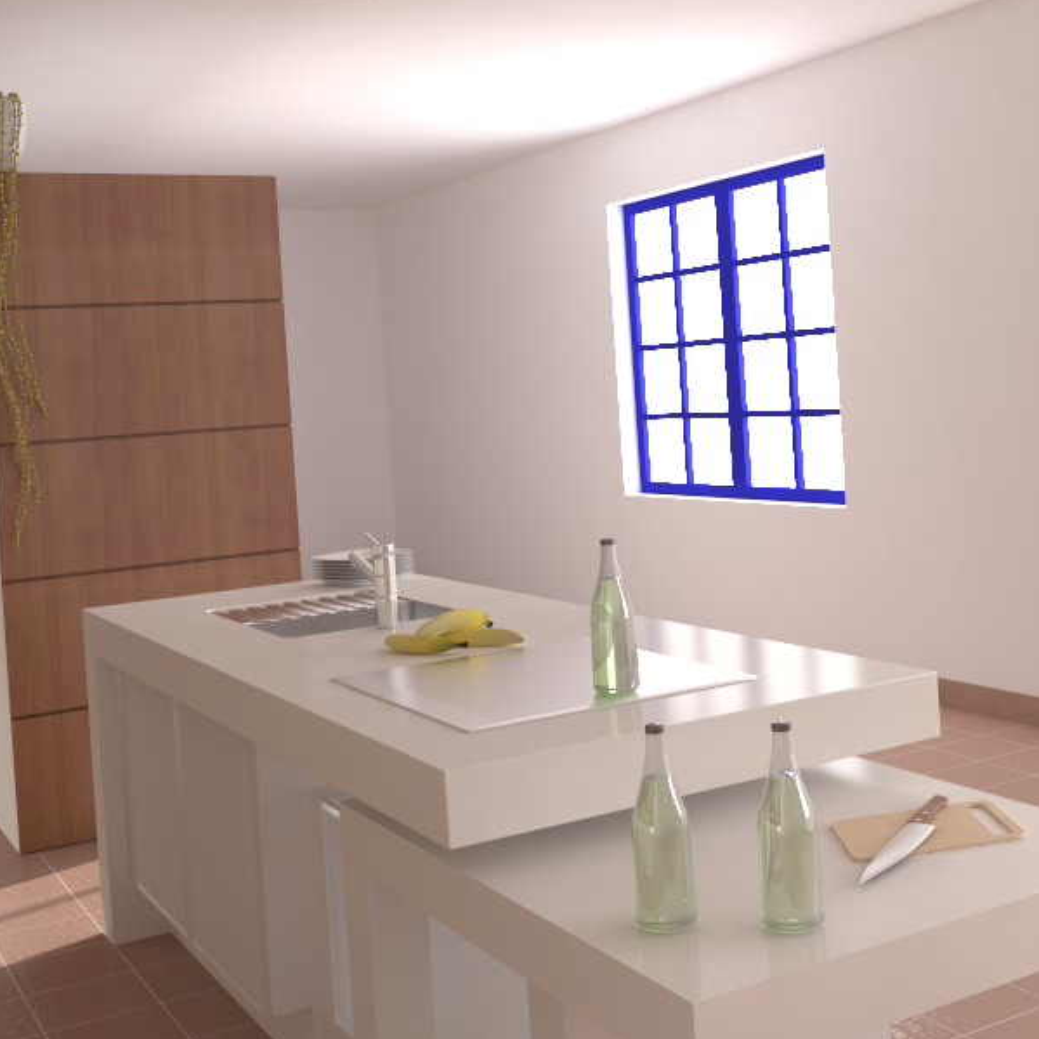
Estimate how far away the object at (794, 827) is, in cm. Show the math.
Edge pixels: (782, 720), (793, 933)
Physical size ≈ 24.0 cm
Apparent size = √((793 - 782)² + (933 - 720)²) = 213 px
Focal length ≈ 1540 px
Distance from the camera = focal length · physical size / apparent size = 1540 · 24.0 / 213 = 173.5 cm
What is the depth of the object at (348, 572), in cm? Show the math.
Edge pixels: (311, 566), (414, 566)
Physical size ≈ 26.4 cm
Apparent size = 414 - 311 = 103 px
Distance from the camera = focal length · physical size / apparent size = 1540 · 26.4 / 103 = 394.7 cm
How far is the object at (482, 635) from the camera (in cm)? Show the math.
Edge pixels: (439, 635), (524, 635)
Physical size ≈ 15.7 cm
Apparent size = 524 - 439 = 85 px
Distance from the camera = focal length · physical size / apparent size = 1540 · 15.7 / 85 = 284.4 cm
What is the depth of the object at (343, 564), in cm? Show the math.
Edge pixels: (312, 566), (414, 560)
Physical size ≈ 26.4 cm
Apparent size = √((414 - 312)² + (566 - 560)²) = 102 px
Distance from the camera = focal length · physical size / apparent size = 1540 · 26.4 / 102 = 398.6 cm
